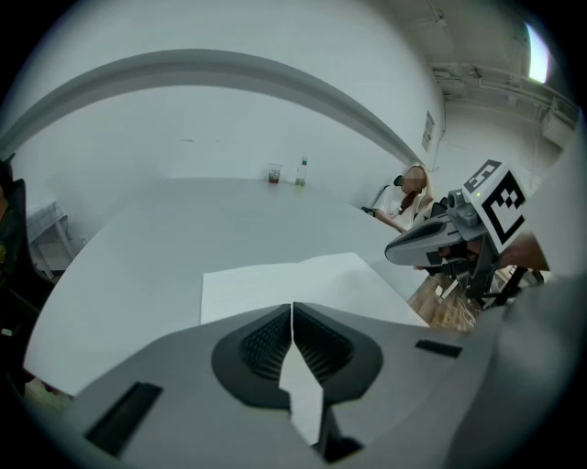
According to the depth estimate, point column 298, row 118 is 78 cm from the camera.
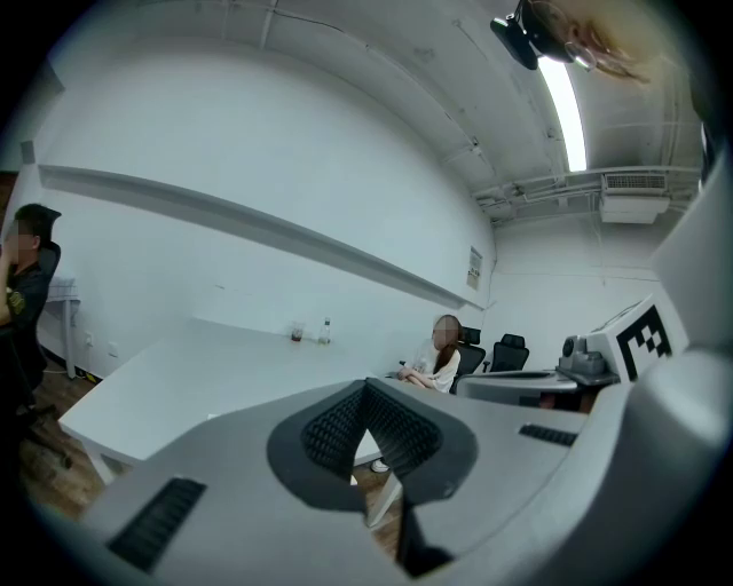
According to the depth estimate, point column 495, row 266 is 267 cm from the camera.
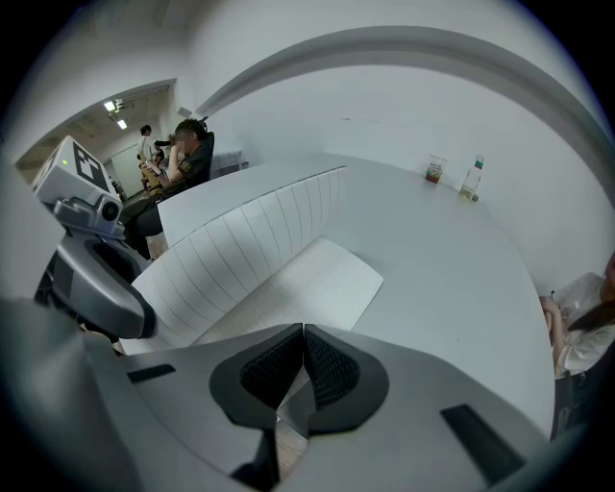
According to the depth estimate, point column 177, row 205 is 31 cm from the camera.
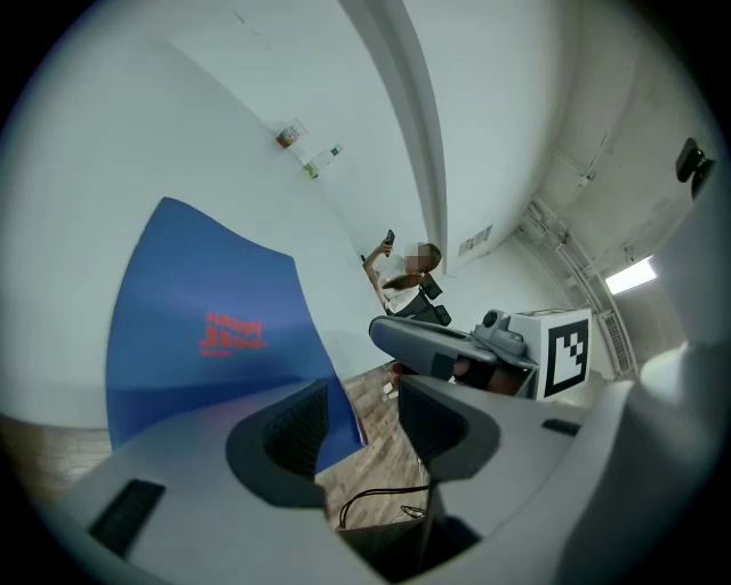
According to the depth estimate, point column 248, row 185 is 20 cm from the camera.
